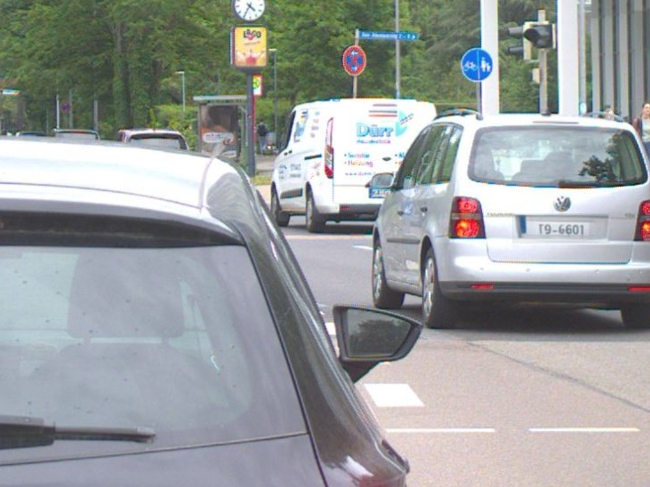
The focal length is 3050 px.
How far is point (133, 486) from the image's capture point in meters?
4.19

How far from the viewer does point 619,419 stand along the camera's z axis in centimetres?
1578

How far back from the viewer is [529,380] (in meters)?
18.2

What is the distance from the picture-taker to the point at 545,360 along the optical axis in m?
19.6

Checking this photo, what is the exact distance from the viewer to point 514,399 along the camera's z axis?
16954 millimetres

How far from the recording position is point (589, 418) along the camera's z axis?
51.7 feet

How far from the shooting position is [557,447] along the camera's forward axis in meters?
14.3

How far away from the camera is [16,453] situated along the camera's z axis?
4.18 m

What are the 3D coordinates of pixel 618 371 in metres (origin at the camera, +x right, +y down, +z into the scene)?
(1.79, 0.77, 18.70)

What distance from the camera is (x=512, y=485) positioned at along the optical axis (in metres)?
12.7

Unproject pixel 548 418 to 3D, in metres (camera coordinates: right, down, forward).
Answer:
(1.15, 0.89, 15.79)

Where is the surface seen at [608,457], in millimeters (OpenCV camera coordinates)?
(1282, 958, 13868)
